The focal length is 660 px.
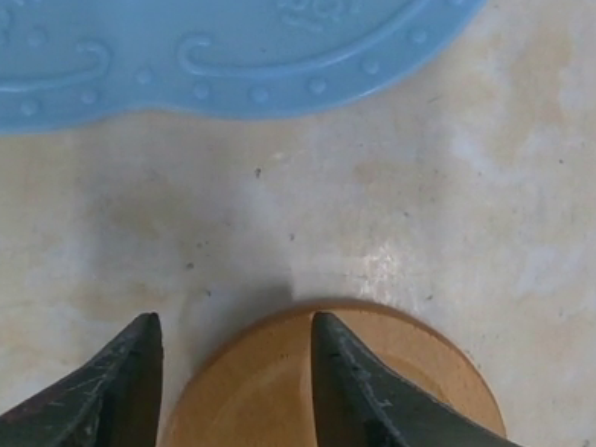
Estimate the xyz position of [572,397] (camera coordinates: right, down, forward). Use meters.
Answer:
(0.073, 0.046, 0.179)

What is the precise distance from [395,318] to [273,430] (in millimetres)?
41

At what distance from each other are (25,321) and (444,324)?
0.10 metres

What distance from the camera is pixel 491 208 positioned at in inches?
6.81

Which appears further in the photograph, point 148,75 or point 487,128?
point 487,128

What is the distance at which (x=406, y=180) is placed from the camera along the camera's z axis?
16.9cm

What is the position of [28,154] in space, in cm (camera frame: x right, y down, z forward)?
(-6.5, -1.6, 15.4)

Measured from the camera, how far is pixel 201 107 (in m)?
0.14

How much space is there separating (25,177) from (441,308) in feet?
0.36

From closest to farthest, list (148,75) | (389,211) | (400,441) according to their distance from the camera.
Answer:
(400,441) < (148,75) < (389,211)

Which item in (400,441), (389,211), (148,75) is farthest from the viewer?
(389,211)

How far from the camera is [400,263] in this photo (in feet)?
0.56

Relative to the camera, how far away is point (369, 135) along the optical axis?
0.548ft

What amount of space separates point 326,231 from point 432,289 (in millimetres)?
31

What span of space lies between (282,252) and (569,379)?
3.32 inches

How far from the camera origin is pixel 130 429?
9.8cm

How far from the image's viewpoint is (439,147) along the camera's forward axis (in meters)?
0.17

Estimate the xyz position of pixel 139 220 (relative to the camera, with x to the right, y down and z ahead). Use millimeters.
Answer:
(-39, -1, 159)

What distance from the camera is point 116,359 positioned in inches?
4.32

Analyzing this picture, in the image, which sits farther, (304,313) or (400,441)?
(304,313)

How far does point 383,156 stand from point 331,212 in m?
0.02

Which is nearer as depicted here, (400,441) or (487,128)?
(400,441)

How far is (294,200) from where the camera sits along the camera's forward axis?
165mm
